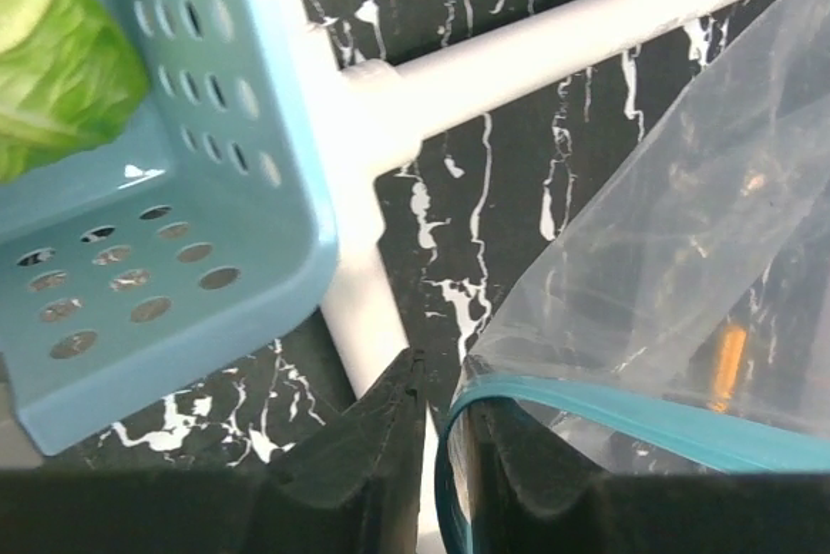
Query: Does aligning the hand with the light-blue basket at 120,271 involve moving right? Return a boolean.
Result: False
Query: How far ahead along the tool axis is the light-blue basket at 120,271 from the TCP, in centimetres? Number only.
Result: 0.7
